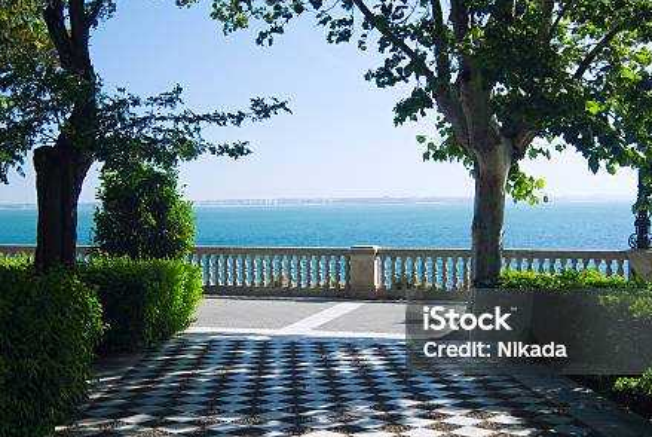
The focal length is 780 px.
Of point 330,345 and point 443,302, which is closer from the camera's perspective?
point 330,345

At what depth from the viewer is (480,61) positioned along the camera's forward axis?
10091 mm

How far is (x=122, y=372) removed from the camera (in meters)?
9.96

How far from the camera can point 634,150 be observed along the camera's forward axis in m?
11.6

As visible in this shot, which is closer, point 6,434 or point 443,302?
point 6,434

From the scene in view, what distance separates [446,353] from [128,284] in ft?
15.5

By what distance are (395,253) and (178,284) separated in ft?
22.5

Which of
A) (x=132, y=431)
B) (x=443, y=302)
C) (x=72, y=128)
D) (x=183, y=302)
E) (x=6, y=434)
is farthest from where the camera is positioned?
(x=443, y=302)

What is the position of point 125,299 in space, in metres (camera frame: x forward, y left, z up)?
(10.97, 2.84, -1.15)

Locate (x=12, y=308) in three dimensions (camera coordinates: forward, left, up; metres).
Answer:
(5.71, 2.31, -0.66)

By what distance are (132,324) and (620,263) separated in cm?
1106

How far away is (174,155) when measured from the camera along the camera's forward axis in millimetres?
9710

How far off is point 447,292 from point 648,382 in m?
10.8

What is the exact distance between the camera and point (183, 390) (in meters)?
8.87

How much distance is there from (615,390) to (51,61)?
538 inches

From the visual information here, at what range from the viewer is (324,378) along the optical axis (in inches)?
377

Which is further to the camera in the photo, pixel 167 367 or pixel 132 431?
pixel 167 367

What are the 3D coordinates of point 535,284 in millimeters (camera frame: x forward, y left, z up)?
(10457, -2822, -892)

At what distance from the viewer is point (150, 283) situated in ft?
37.3

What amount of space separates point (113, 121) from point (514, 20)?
5592 millimetres

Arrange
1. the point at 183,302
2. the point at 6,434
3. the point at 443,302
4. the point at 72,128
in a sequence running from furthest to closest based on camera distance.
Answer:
the point at 443,302, the point at 183,302, the point at 72,128, the point at 6,434

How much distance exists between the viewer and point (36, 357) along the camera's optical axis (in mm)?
5881

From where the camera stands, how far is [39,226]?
9778mm
